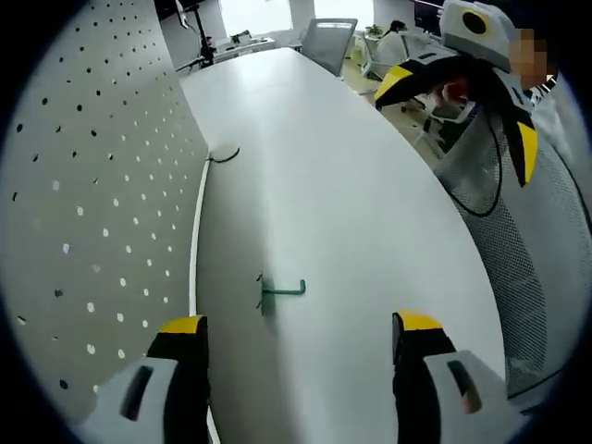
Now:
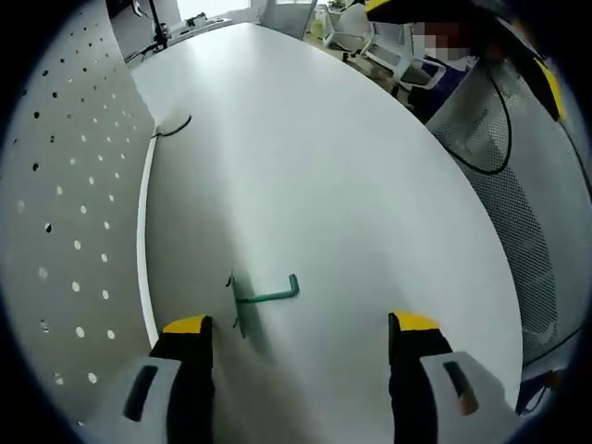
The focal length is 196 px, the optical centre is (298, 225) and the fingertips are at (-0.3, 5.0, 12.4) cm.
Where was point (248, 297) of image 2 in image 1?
[269, 289]
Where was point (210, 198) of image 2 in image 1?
[250, 216]
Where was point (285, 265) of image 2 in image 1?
[300, 271]
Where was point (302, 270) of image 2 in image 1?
[316, 276]
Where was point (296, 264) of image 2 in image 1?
[312, 270]
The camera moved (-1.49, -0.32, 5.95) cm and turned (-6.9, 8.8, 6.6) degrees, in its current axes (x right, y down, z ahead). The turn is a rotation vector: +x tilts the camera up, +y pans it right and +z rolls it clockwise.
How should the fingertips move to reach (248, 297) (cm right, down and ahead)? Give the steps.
Same point in image 1: (269, 289)
Lens distortion: small
With the camera's turn undone = (269, 289) rotated by (6.9, -8.8, -6.6) degrees = (245, 270)
Shift in y = 270 - 297 = -27 px
Pixels from centre = 270 - 225 = 45 px
Depth = (focal length * move down - pixels from centre * move ahead) / shift = (196 * (-0.32) - 45 * 5.95) / (-27) = (-62.72 - 267.75) / (-27) = -330.47 / (-27) = 12.2 cm
Right of the camera ≈ -3.4 cm
Down from the camera ≈ 4.8 cm
Offset = (right, down, depth) - fingertips = (-3.4, 4.8, 12.2) - (-0.3, 5.0, 12.4) = (-3.1, -0.2, -0.2) cm
Is that point where the fingertips would close? maybe
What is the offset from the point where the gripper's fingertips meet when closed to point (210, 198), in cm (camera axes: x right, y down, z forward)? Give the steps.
Same point in image 1: (250, 216)
Lens distortion: small
With the camera's turn undone = (250, 216) rotated by (6.9, -8.8, -6.6) degrees = (214, 199)
Shift in x = 214 - 210 = 4 px, too small to triangulate
Depth ≈ 15.6 cm
Right of the camera ≈ -7.6 cm
Down from the camera ≈ -2.4 cm
Offset = (right, down, depth) - fingertips = (-7.6, -2.4, 15.6) - (-0.3, 5.0, 12.4) = (-7.3, -7.4, 3.2) cm
Is that point where the fingertips would close? no
